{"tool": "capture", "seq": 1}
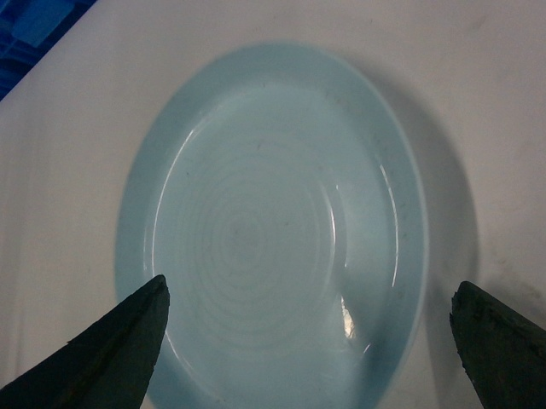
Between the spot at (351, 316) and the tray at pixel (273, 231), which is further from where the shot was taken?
the tray at pixel (273, 231)
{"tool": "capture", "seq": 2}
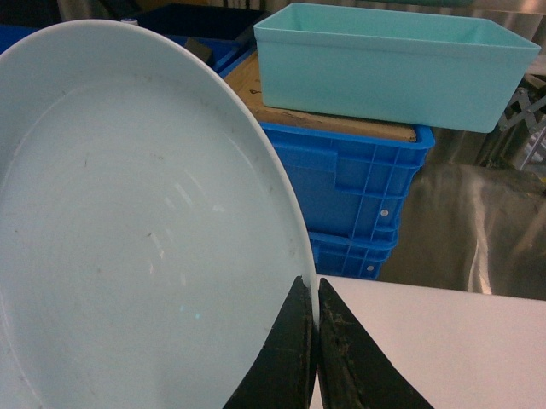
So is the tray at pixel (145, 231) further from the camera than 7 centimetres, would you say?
yes
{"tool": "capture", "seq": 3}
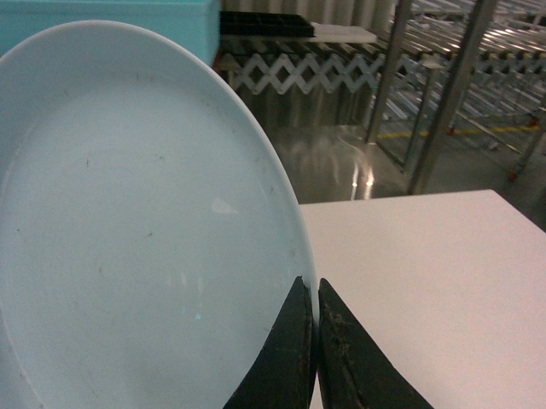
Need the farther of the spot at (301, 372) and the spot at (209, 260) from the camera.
the spot at (209, 260)
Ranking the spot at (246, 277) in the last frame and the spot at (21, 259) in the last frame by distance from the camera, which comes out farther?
the spot at (21, 259) in the last frame
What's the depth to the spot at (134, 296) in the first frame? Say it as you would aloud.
nine centimetres
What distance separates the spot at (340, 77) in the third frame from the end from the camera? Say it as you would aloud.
fourteen centimetres
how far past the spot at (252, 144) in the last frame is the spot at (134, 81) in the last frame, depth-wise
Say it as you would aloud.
two centimetres
